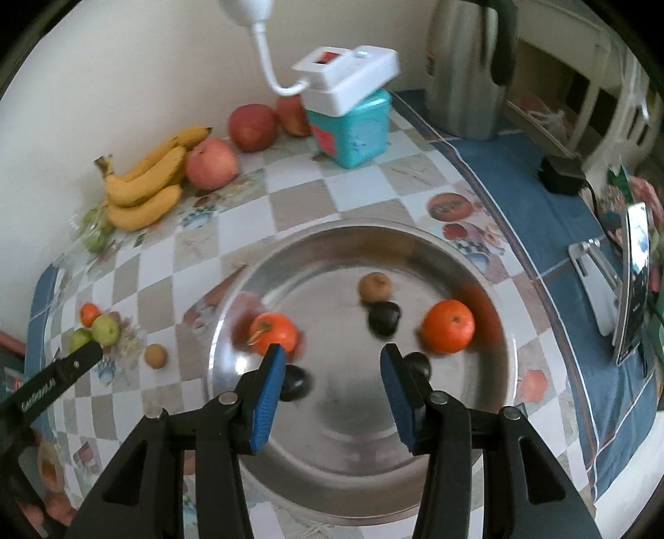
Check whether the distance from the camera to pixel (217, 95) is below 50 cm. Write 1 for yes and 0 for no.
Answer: 1
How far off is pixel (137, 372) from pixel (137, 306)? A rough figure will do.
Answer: 8 cm.
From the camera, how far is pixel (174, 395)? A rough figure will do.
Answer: 20 cm.
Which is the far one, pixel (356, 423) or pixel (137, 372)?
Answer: Pixel (137, 372).
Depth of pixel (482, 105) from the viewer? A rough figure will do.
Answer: 24 cm.
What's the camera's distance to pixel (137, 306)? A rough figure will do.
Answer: 25 cm.
